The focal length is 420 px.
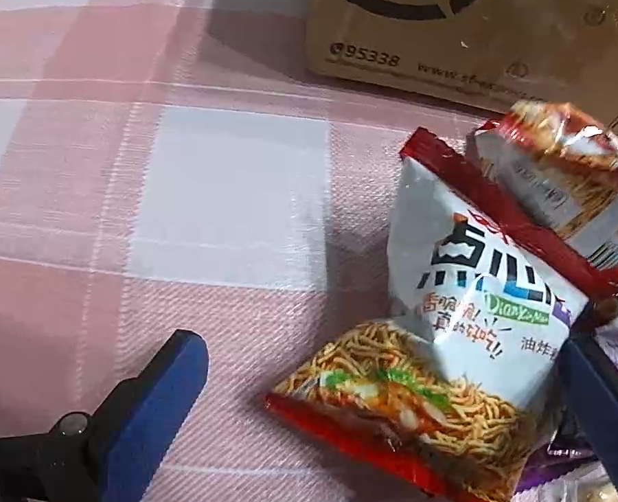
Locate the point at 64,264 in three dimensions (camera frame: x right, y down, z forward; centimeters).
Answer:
(-10.4, 0.8, 15.8)

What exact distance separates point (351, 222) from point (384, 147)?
0.047 meters

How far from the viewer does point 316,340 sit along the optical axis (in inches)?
6.39

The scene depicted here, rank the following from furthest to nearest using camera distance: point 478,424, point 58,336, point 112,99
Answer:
1. point 112,99
2. point 58,336
3. point 478,424

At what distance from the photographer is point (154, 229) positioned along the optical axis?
17.0 centimetres

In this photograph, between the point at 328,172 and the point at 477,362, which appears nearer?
the point at 477,362

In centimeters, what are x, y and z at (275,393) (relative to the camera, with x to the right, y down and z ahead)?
(-1.2, 4.7, 13.6)

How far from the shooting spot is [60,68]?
0.197 metres

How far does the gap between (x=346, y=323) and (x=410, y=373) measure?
0.054 metres

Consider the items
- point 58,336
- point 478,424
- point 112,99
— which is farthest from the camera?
point 112,99

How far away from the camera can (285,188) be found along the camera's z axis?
0.187 m

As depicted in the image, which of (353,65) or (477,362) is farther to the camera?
(353,65)

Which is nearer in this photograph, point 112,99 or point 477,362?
point 477,362

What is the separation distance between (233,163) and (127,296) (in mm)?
76

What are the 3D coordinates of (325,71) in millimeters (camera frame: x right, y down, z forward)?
(7, -95, 211)

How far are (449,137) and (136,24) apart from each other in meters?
0.200

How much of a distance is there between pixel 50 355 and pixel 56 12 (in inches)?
8.70

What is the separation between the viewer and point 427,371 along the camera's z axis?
0.368ft

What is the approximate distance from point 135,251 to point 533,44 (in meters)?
0.213

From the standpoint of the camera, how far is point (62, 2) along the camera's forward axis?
220mm

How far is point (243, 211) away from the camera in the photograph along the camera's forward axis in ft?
0.591

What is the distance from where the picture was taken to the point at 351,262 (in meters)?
0.178

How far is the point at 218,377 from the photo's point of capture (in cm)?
15.1
